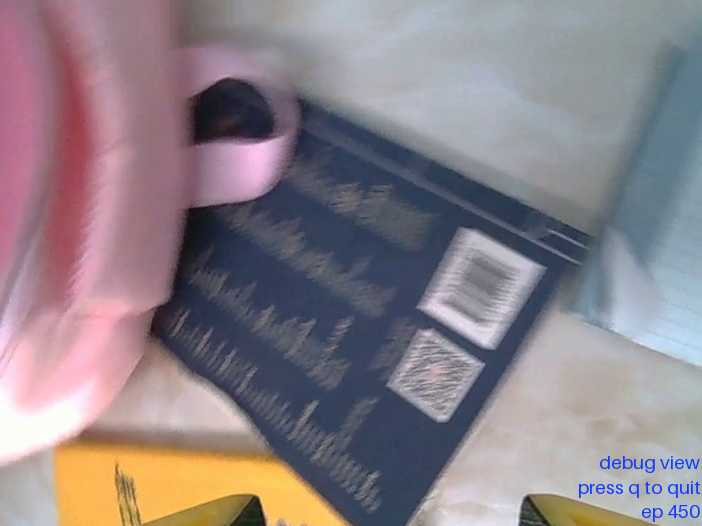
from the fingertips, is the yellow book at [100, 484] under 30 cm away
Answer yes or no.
yes

